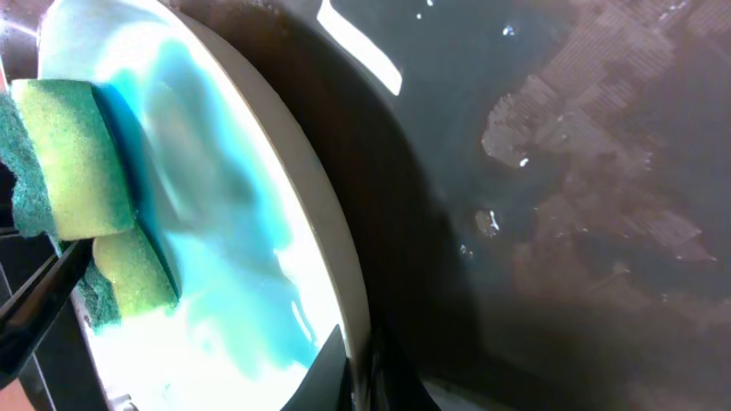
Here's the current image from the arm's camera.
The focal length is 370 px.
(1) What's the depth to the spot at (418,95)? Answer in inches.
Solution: about 2.9 inches
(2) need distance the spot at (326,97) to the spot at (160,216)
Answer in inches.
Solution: about 3.9 inches
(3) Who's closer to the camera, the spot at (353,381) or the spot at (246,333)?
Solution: the spot at (353,381)
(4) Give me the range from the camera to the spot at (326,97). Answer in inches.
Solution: about 3.5 inches
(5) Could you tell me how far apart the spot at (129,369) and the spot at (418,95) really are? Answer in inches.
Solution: about 9.2 inches
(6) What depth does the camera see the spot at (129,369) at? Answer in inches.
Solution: about 8.4 inches
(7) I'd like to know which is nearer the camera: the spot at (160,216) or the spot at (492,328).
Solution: the spot at (492,328)
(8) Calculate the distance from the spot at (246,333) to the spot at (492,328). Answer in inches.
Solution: about 3.6 inches
